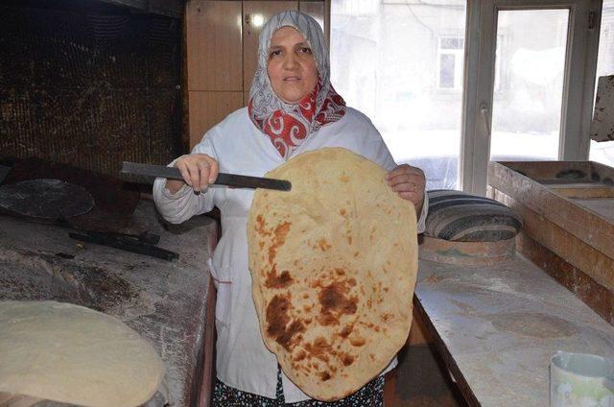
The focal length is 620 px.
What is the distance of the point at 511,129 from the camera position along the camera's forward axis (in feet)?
12.2

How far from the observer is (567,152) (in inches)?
146

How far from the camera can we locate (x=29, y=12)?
256 centimetres

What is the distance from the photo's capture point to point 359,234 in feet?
5.56

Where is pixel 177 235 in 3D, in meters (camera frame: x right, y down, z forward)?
(-0.57, 0.14, 2.72)

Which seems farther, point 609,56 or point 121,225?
point 609,56

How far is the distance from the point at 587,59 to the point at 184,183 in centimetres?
291

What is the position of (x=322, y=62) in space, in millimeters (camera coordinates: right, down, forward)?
(43, -377, 1661)

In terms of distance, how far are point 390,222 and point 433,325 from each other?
0.41m

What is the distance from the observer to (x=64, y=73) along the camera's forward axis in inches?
109

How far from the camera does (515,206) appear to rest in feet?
8.94

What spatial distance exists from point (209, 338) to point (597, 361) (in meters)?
1.42

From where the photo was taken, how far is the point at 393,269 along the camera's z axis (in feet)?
5.56

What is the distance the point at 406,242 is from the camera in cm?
168

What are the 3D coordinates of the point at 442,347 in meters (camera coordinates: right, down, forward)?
(0.39, 0.41, 1.76)

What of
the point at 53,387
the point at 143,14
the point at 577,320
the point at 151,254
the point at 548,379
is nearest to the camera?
the point at 53,387

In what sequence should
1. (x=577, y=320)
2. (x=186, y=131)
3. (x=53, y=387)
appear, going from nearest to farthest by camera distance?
(x=53, y=387)
(x=577, y=320)
(x=186, y=131)

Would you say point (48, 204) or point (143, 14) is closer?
point (48, 204)

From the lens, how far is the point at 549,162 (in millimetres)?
2961

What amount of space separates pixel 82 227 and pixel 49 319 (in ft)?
3.41

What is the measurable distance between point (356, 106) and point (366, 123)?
6.30ft

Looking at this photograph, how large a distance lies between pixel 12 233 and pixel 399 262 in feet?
4.38

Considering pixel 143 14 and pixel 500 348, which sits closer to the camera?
pixel 500 348
